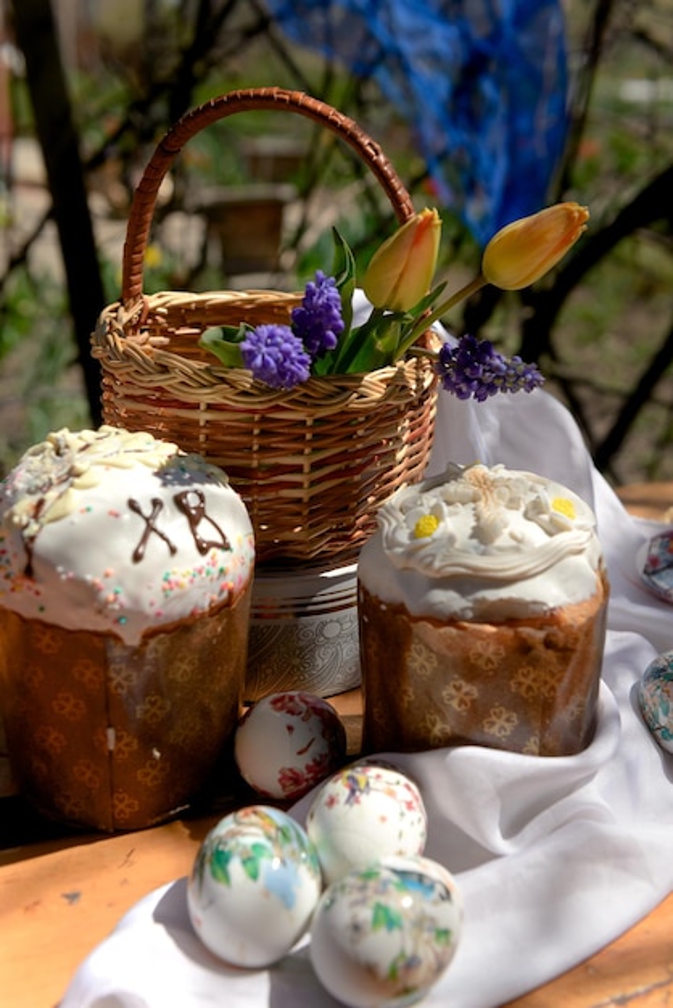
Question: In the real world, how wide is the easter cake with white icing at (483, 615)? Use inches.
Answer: 3.7 inches

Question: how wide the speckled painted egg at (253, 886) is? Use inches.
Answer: 1.8 inches

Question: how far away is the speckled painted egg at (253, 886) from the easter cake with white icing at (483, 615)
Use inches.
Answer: 5.4 inches

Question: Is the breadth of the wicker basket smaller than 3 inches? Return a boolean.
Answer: false

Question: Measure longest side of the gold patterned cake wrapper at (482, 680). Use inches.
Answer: 3.6 inches

